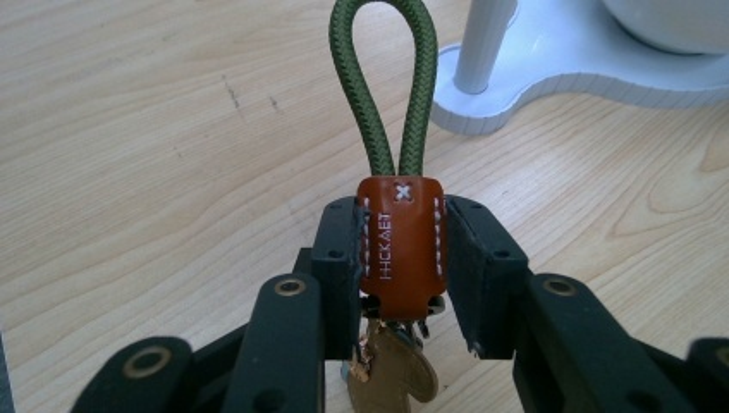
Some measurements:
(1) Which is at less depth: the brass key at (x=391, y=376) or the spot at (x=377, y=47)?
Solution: The brass key at (x=391, y=376) is closest.
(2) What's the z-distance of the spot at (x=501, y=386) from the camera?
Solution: I'd estimate 15.9 centimeters.
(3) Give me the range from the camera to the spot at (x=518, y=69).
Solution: I'd estimate 21.7 centimeters.
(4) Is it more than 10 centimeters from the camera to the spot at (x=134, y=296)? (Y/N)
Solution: Y
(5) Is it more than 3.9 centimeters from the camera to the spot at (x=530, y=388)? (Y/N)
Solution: Y
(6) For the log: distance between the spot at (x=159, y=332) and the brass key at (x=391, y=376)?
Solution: The distance is about 12.3 centimeters.
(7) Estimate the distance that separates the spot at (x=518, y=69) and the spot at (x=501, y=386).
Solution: Close to 17.1 centimeters.
